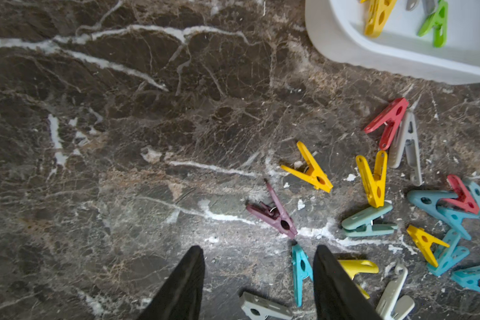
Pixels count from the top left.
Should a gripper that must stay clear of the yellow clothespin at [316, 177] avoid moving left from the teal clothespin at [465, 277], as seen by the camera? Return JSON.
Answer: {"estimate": "yes"}
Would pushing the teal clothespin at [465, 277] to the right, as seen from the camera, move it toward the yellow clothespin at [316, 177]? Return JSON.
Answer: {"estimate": "no"}
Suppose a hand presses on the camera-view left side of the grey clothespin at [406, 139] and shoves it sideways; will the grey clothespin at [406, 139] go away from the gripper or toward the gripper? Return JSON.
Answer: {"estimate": "away from the gripper"}
